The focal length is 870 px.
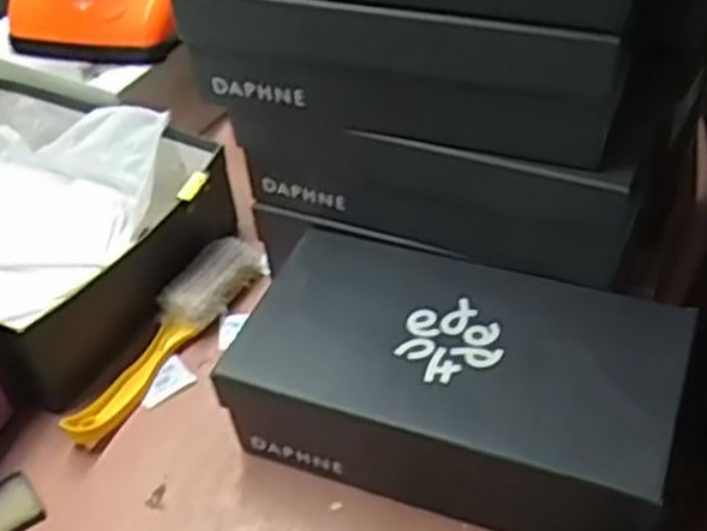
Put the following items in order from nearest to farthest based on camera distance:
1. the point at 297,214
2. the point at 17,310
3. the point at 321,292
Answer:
1. the point at 321,292
2. the point at 297,214
3. the point at 17,310

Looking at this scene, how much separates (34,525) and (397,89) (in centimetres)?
39.6

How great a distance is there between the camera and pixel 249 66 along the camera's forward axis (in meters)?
0.61

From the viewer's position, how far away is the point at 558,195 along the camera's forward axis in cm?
57.1

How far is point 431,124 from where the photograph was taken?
1.896ft

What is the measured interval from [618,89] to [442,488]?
0.917ft

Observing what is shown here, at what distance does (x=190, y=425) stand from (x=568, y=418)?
0.962 feet

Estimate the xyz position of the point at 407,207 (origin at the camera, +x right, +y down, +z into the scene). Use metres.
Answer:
(0.039, -0.042, 0.630)

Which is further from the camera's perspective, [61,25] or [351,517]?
[61,25]

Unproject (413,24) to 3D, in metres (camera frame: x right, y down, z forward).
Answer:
(0.037, -0.148, 0.533)

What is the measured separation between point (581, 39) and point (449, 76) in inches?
3.41

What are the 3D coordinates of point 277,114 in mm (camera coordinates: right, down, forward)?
(-54, -108, 622)

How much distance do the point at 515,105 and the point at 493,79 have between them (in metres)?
0.02

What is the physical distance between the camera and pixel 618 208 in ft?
1.84

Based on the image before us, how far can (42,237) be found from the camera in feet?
2.57

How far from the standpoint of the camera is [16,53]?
2.855 ft

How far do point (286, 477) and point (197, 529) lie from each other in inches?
2.83

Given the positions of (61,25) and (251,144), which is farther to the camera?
(61,25)

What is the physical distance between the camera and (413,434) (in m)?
0.54

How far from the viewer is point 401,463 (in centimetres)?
57.4

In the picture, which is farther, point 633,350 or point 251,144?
point 251,144

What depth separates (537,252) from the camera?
2.015 ft

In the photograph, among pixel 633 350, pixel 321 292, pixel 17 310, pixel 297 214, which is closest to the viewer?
pixel 633 350
